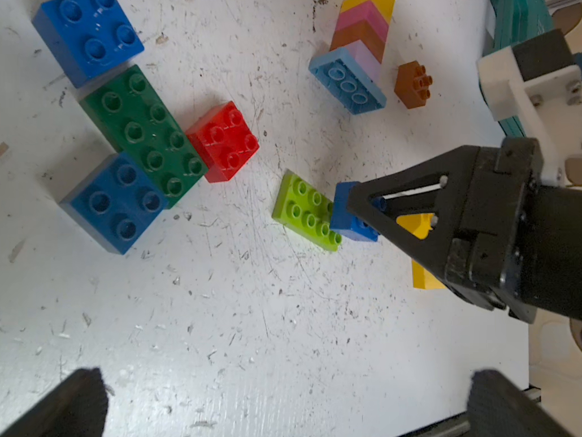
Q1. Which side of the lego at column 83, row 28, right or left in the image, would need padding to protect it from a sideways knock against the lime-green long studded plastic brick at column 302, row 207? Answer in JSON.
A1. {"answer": "right"}

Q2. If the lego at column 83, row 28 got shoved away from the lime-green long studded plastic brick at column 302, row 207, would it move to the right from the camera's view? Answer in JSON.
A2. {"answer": "no"}

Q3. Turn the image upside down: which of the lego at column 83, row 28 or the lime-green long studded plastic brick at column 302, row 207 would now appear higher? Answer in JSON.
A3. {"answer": "the lime-green long studded plastic brick"}

